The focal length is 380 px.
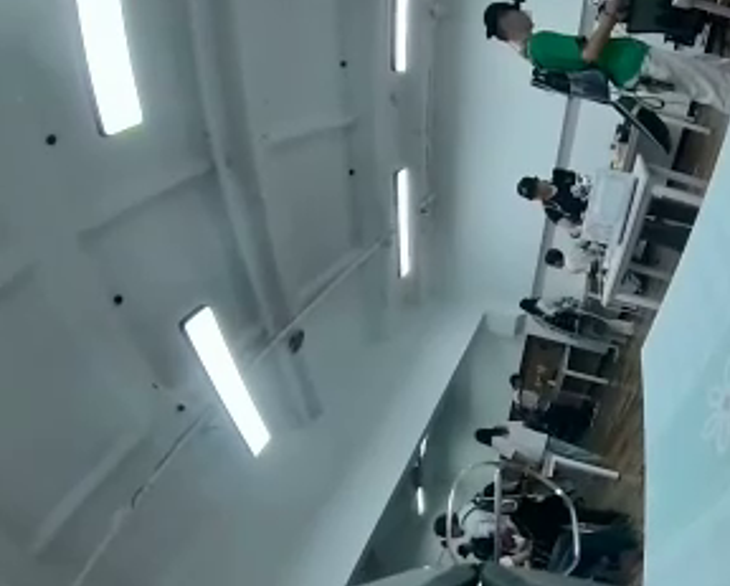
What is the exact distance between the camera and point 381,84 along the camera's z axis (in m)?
3.842

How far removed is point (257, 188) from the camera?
10.004 feet

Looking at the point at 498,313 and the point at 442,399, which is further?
the point at 498,313

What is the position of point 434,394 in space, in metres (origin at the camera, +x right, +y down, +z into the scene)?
(0.765, 1.143, 4.213)

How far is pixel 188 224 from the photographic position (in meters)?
2.930

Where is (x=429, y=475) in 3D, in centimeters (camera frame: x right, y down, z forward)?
(79.0, 245.0, 474.3)

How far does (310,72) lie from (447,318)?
10.987 ft

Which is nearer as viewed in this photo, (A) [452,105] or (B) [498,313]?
(A) [452,105]

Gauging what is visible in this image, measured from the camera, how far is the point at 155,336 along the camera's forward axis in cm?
286.3

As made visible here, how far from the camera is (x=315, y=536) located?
118.95 inches

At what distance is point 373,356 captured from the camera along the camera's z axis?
476.0 cm

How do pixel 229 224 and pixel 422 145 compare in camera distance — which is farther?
pixel 422 145

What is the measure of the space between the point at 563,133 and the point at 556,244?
1.350m

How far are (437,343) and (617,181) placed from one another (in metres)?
3.283

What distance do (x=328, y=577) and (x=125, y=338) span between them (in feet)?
7.914

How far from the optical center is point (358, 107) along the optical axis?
3.900m

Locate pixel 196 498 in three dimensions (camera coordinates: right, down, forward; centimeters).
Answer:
(-159.0, 171.2, 312.4)

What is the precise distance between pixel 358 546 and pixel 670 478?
312.4cm

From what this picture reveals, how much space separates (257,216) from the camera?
3.180 m

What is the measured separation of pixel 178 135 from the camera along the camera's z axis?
2677mm

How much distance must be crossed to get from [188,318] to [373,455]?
2354mm

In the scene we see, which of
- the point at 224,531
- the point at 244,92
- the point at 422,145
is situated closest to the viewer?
the point at 244,92

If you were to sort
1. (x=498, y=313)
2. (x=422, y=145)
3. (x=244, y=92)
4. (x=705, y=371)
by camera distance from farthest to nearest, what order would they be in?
(x=498, y=313), (x=422, y=145), (x=244, y=92), (x=705, y=371)
